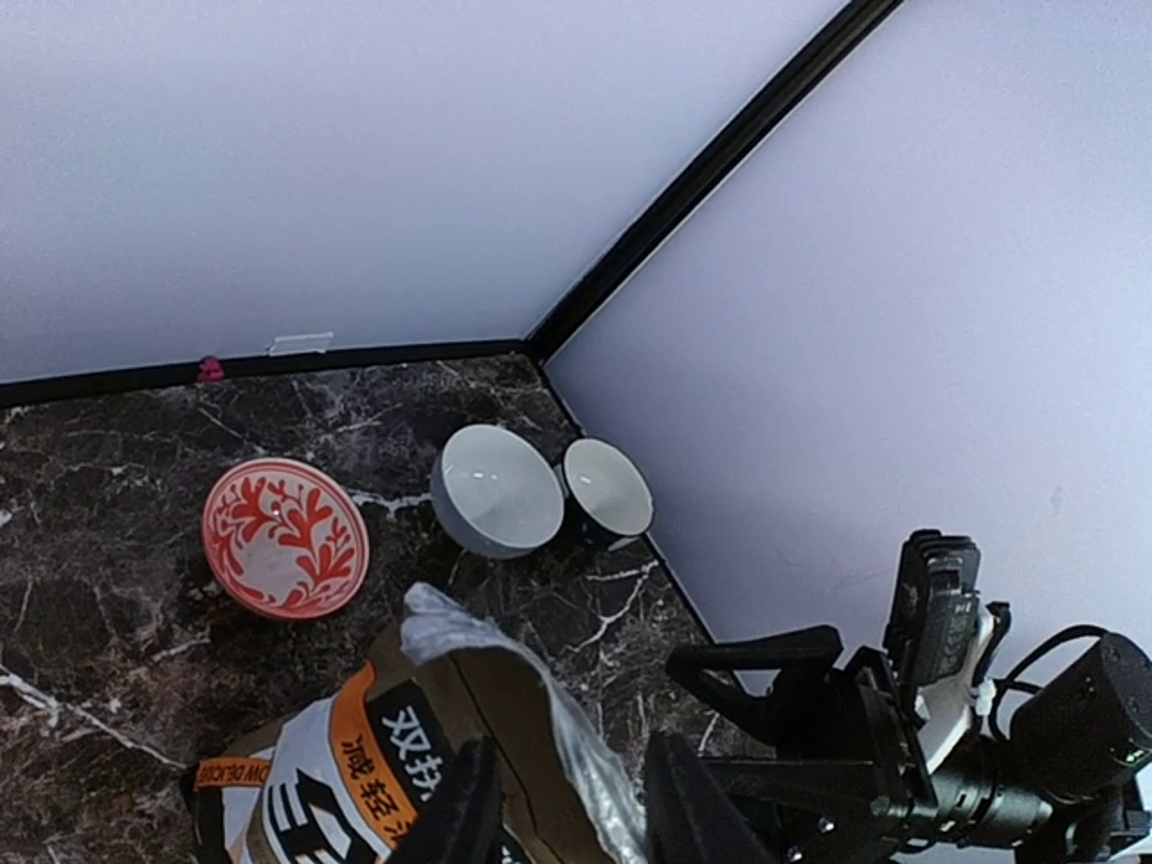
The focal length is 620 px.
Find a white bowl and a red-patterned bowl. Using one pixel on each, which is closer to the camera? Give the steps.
White bowl: pixel (497, 499), depth ≈ 55.1 cm
Red-patterned bowl: pixel (285, 539), depth ≈ 40.5 cm
Depths: 40.5 < 55.1
Closer: red-patterned bowl
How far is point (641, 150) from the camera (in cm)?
58.1
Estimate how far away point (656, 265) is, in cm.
71.9
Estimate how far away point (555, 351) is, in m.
0.82
